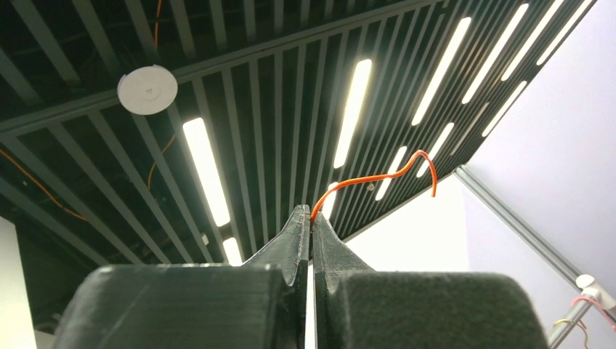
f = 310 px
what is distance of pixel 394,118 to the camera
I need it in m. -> 2.976
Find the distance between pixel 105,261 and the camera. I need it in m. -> 2.157
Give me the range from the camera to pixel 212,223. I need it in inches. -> 96.5
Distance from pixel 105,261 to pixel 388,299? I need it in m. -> 2.636
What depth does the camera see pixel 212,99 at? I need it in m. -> 1.691
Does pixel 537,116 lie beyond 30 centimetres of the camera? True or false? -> True.
